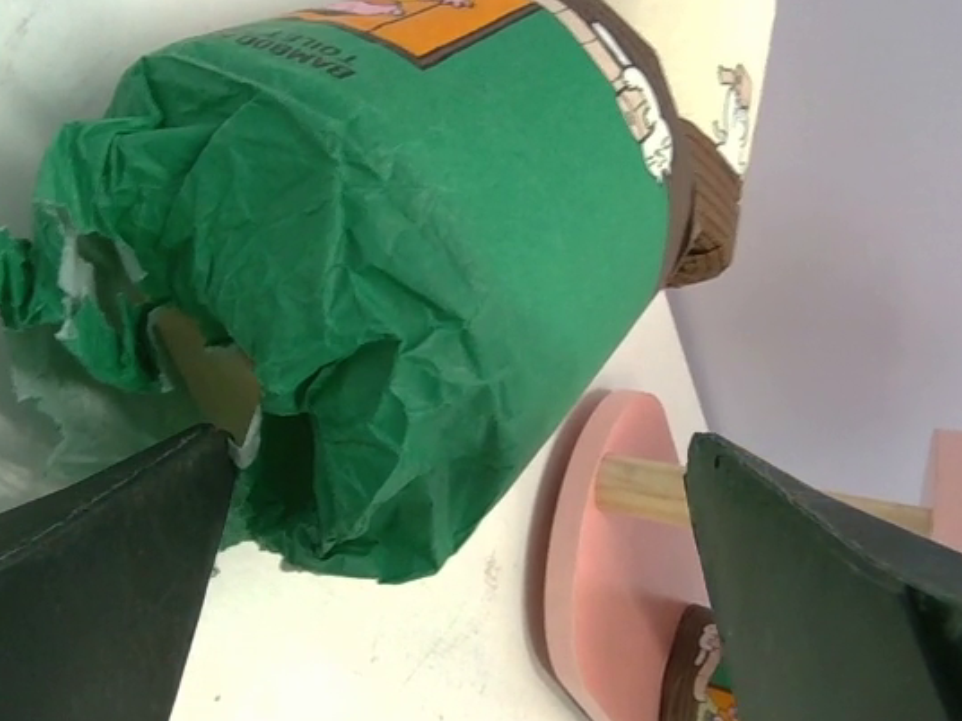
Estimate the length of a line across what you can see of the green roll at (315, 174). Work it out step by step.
Actual size ~ 10.3 cm
Endpoints: (179, 43), (563, 415)
Size in the image = sqrt((563 - 179)**2 + (415 - 43)**2) = 535 px
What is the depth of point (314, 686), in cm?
25.9
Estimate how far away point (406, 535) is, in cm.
15.9
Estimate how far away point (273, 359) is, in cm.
13.3
